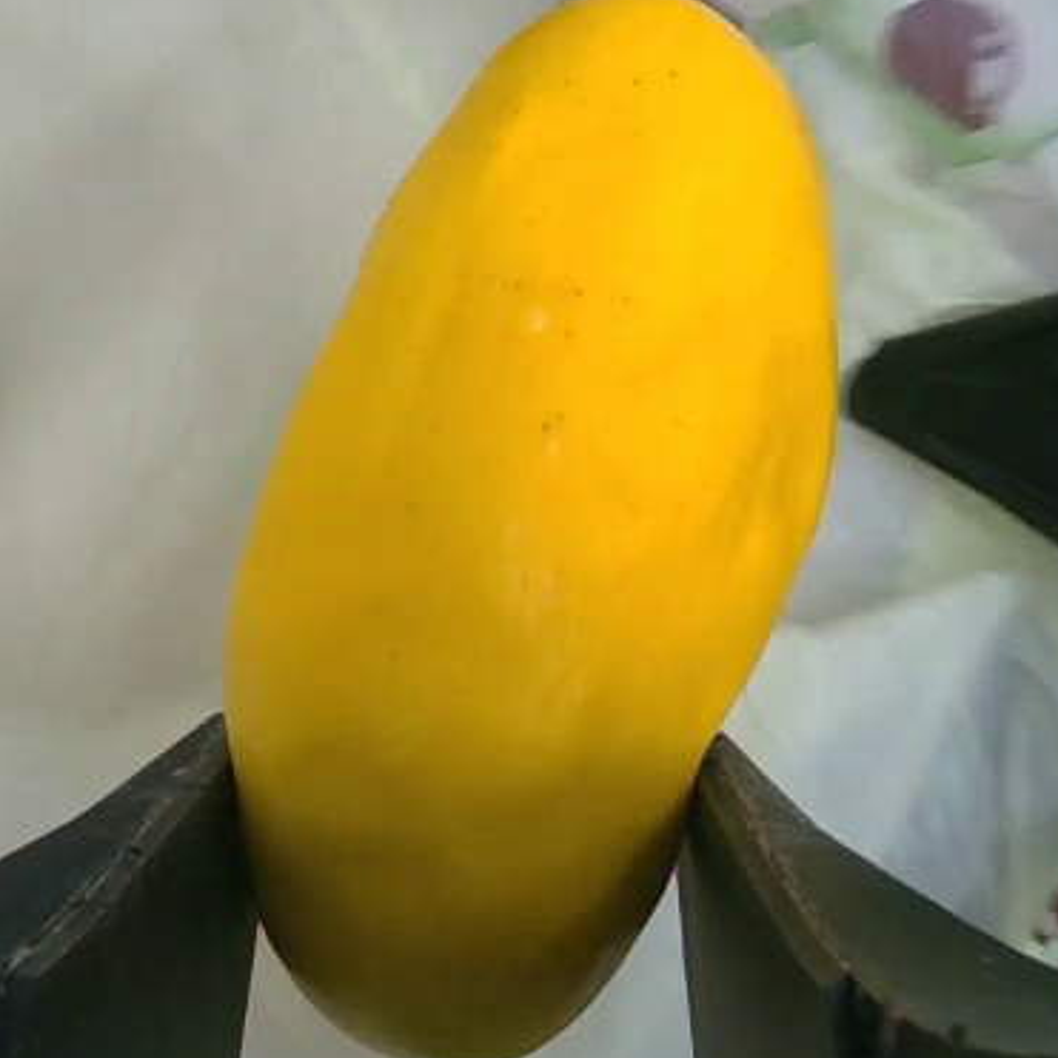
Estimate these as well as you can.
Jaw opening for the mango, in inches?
2.0 in.
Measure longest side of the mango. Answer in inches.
4.2 in.
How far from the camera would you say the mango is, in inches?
4.1 in.
